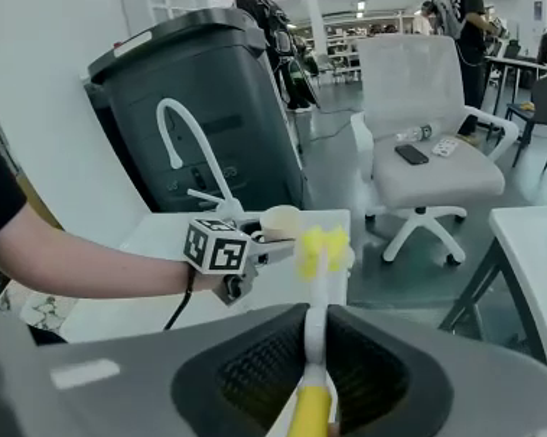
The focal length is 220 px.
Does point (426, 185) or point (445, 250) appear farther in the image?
point (445, 250)

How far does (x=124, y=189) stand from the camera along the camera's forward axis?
712 millimetres

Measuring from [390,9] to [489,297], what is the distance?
20.218 ft

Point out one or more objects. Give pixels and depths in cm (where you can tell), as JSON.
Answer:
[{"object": "cup", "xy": [283, 218], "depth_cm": 41.6}, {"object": "brush", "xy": [303, 408]}, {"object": "white office chair", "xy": [426, 144], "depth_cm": 69.0}, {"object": "grey bin", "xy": [194, 106], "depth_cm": 58.8}]

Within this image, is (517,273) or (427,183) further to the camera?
(427,183)

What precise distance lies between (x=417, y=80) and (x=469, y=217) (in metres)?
0.743

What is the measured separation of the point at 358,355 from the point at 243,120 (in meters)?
0.664

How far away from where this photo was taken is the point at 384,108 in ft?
2.419

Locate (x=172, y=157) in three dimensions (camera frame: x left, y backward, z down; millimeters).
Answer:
(262, -538, -149)

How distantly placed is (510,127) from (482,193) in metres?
0.264

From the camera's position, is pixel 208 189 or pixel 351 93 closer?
pixel 208 189

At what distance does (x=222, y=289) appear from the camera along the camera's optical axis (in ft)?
1.205

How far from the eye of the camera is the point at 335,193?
141.8cm

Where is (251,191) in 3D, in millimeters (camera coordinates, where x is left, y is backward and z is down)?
(77, -769, -95)

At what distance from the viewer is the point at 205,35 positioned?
1.555 ft

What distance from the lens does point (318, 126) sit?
249.6 cm

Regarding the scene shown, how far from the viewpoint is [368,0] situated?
126.96 inches

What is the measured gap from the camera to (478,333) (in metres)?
0.447
